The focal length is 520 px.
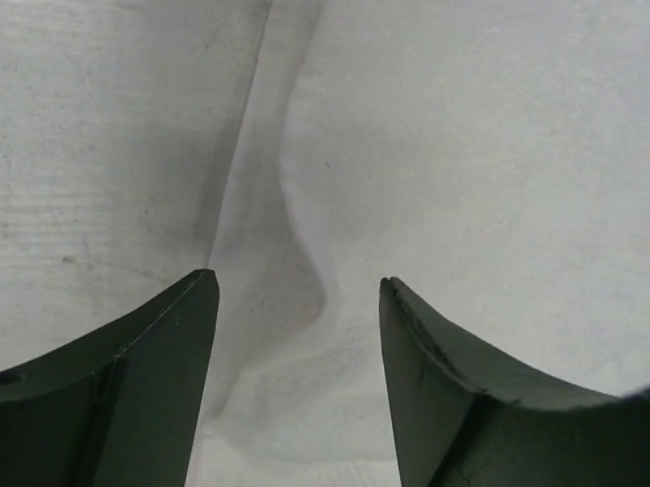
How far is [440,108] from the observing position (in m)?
0.189

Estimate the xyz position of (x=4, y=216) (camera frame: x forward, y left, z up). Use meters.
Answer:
(0.167, 0.106, 0.009)

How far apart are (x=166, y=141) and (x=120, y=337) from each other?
0.308ft

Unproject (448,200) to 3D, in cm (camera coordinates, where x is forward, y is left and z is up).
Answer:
(20.5, -4.8, 1.7)

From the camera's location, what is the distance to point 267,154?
18.1 cm

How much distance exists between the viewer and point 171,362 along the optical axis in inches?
4.30

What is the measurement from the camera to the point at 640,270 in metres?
0.240

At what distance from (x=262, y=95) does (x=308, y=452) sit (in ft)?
0.534

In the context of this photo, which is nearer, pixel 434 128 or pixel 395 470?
pixel 434 128

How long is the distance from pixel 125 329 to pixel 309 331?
0.403 ft

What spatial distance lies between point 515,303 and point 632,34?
0.116 m

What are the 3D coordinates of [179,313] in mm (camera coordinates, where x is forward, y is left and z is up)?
(114, 32, -16)

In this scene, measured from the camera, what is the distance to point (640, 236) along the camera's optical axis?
0.763ft

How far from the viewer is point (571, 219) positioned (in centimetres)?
22.0

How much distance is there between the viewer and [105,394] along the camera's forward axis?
0.076 m

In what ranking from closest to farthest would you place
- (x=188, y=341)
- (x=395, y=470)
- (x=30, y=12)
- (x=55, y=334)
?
1. (x=188, y=341)
2. (x=30, y=12)
3. (x=55, y=334)
4. (x=395, y=470)

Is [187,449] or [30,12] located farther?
[30,12]

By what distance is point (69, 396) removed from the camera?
66mm

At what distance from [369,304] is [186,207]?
0.085 meters

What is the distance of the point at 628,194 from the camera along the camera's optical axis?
22.2 centimetres

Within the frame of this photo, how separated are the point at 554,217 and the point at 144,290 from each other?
16.8 cm

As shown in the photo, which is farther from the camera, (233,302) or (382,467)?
(382,467)

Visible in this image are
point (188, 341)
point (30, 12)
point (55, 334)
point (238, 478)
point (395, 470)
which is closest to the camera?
point (188, 341)
